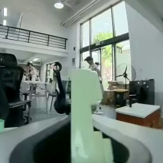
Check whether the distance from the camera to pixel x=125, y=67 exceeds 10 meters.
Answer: nope
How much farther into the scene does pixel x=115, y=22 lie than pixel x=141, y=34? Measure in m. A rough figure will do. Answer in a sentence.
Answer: Pixel x=115, y=22 sits 1.1 meters further back.
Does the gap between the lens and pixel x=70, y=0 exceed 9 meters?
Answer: nope
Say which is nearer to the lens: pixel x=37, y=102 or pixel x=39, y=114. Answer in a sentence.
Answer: Pixel x=39, y=114 is the nearer one.
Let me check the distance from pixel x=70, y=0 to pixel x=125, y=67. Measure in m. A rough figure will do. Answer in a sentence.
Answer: The distance is about 4.6 meters.
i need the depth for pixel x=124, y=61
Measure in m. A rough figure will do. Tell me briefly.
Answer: Looks like 4.4 meters.
